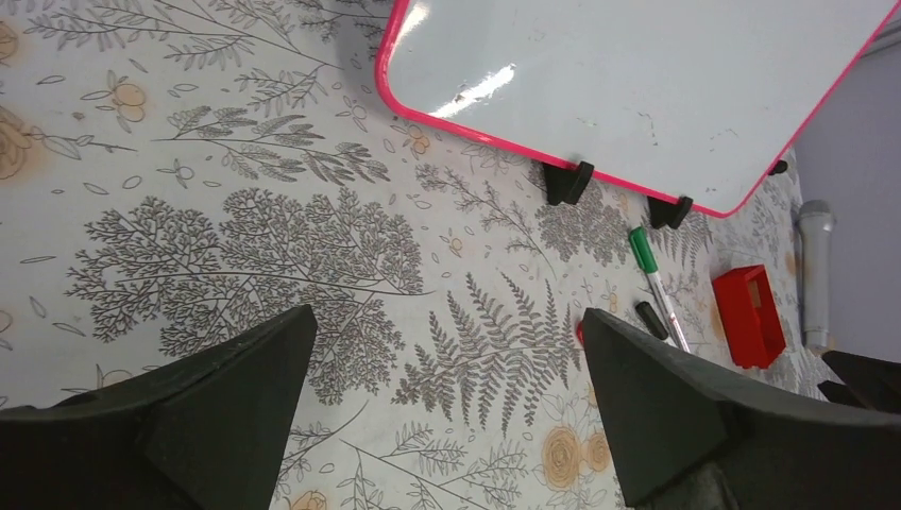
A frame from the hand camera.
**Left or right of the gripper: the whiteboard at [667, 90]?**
Right.

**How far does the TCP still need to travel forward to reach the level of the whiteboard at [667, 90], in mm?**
223 mm.

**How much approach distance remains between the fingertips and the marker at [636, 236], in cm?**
19 cm.

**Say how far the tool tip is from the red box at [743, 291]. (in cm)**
44 cm.

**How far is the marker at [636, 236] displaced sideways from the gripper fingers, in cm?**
Right by 16 cm.

